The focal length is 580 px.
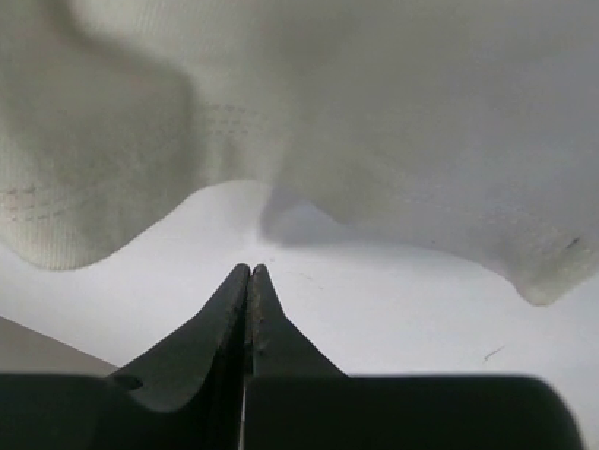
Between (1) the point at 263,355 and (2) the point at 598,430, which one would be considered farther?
(2) the point at 598,430

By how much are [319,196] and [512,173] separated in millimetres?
37

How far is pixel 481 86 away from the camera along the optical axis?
0.092 metres

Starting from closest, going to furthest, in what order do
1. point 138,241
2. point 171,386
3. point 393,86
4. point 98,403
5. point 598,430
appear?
point 98,403 < point 171,386 < point 393,86 < point 138,241 < point 598,430

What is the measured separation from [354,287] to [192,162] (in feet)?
0.249

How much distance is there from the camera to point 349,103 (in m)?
0.101

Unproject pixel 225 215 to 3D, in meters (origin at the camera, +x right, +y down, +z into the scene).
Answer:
(-0.020, -0.003, 0.151)

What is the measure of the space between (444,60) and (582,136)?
2.7 cm

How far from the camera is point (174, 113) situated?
96mm

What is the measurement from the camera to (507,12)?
0.079 m

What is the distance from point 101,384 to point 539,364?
17.1 cm

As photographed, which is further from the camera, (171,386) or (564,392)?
(564,392)

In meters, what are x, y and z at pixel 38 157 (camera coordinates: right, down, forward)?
(-0.036, -0.009, 0.078)

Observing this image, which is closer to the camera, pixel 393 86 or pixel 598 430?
pixel 393 86

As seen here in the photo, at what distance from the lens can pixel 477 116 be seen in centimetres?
9.7

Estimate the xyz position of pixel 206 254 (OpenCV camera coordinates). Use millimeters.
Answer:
(-28, 9, 175)

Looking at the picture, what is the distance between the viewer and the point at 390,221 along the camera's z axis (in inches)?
4.73

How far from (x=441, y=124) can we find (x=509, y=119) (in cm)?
1.1

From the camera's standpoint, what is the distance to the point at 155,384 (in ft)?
0.240

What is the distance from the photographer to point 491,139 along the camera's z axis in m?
0.100

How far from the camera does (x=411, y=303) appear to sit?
0.166 m

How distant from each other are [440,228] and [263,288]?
0.128 feet

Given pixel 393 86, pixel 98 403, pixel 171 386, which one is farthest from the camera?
pixel 393 86
